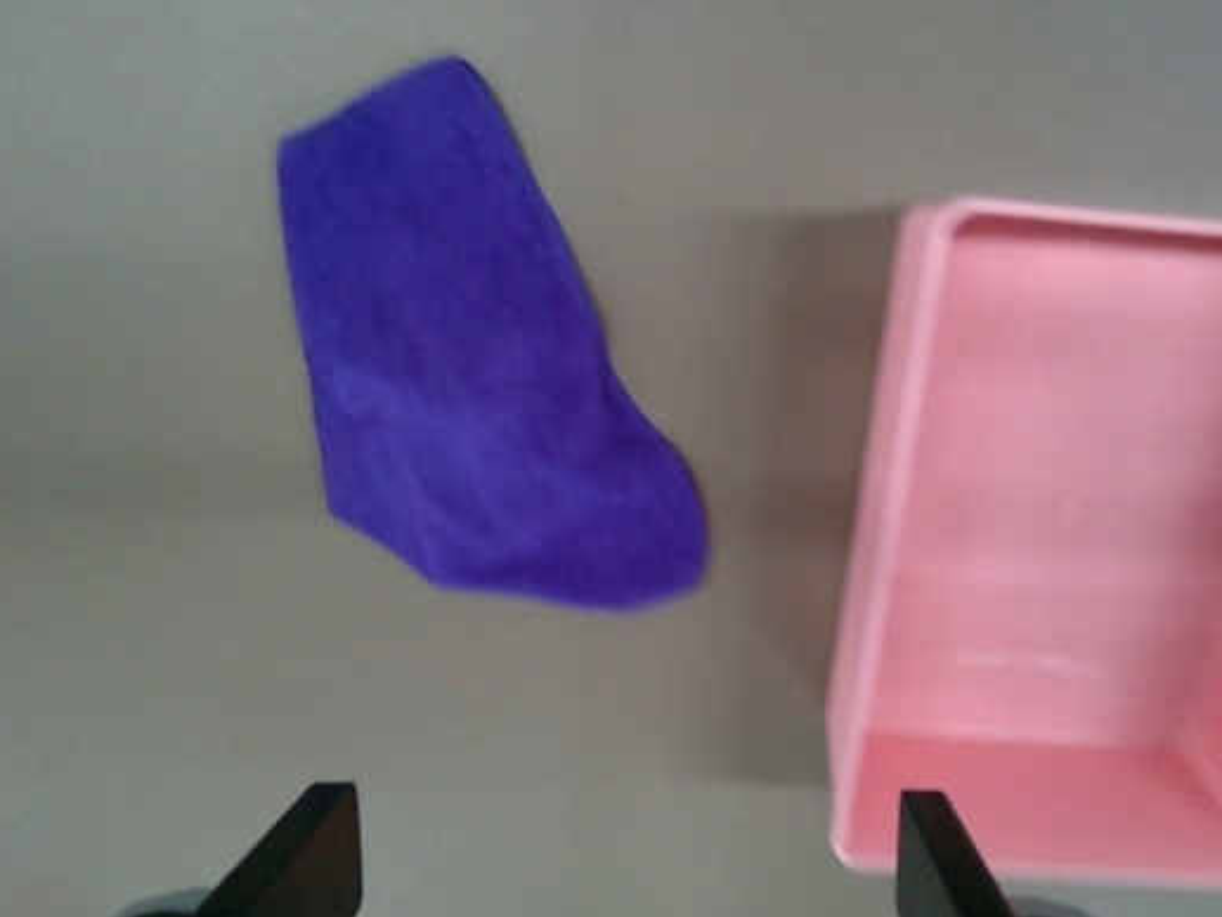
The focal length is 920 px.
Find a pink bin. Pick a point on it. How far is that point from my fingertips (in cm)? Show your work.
Where the fingertips would meet: pixel (638, 807), depth ≈ 16.4 cm
Pink bin: pixel (1147, 547), depth ≈ 49.2 cm
Forward = object depth - fingertip depth = 49.2 - 16.4 = 32.8 cm
Right of the fingertips ≈ 25.3 cm
Down from the fingertips ≈ -2.0 cm
Straight-line distance = sqrt(forward^2 + right^2 + down^2) = sqrt(32.8^2 + 25.3^2 + (-2.0)^2) = 41.5 cm
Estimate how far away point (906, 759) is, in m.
0.52
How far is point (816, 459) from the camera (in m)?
0.48
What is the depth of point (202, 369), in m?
0.46
